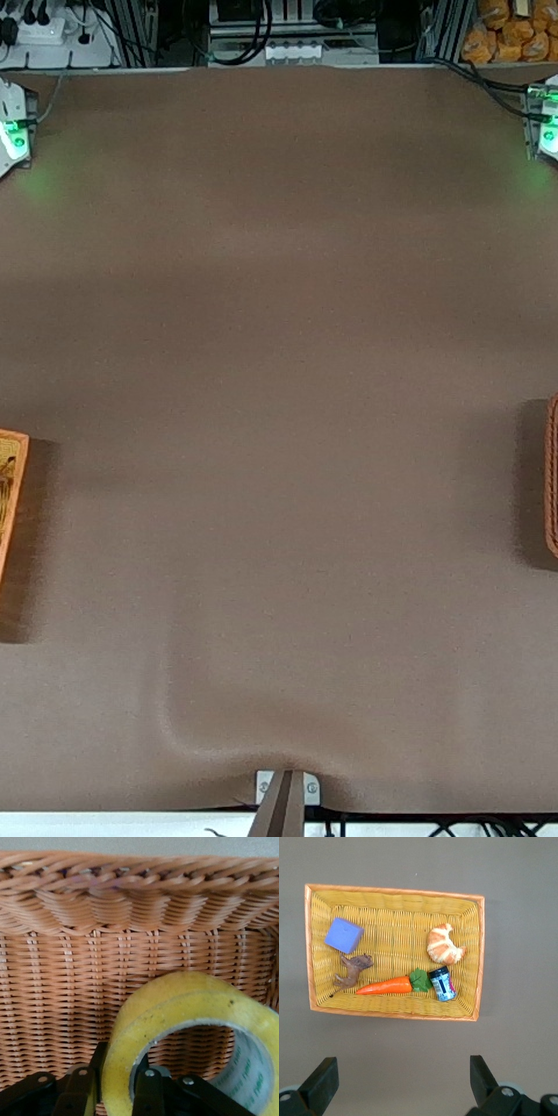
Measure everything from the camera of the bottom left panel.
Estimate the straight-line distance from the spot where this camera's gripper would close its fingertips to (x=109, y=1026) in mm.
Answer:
31

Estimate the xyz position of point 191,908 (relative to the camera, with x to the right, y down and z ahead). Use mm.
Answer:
(29, -38, 126)

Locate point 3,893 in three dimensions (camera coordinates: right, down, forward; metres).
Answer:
(-0.061, -0.037, 0.099)

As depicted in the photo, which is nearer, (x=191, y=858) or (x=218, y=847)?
(x=191, y=858)

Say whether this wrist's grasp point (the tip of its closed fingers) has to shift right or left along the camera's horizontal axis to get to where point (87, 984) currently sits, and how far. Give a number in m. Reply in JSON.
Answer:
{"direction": "left", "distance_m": 0.027}

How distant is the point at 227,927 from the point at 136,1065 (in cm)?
11.2

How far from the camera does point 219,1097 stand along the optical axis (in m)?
0.098

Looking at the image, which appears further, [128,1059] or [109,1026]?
[109,1026]

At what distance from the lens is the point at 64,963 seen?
0.162 metres

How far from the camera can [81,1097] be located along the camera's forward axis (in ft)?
0.293

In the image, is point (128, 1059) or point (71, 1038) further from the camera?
point (71, 1038)

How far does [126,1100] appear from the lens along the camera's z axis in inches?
4.86

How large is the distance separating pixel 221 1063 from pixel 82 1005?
0.438ft

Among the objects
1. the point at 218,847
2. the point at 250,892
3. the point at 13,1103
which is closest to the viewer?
the point at 13,1103

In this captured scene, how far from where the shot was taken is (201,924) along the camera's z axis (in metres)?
0.153

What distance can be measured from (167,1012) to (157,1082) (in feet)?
0.113

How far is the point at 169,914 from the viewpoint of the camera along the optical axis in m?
0.134

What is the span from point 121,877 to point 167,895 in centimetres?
2.6

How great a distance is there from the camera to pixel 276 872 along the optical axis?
0.100 m

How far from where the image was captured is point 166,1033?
4.56 inches

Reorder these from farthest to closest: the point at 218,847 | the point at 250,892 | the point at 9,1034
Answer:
1. the point at 9,1034
2. the point at 218,847
3. the point at 250,892

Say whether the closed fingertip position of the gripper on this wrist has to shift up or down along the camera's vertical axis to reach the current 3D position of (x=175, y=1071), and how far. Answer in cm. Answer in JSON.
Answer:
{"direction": "down", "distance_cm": 2.0}

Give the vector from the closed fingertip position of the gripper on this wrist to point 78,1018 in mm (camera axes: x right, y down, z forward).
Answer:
(-36, -30, 15)

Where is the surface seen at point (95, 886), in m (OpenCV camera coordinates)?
(-0.019, -0.039, 0.097)

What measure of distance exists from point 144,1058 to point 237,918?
10.7cm

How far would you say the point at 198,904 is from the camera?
12.1 centimetres

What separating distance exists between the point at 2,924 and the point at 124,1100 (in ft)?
0.411
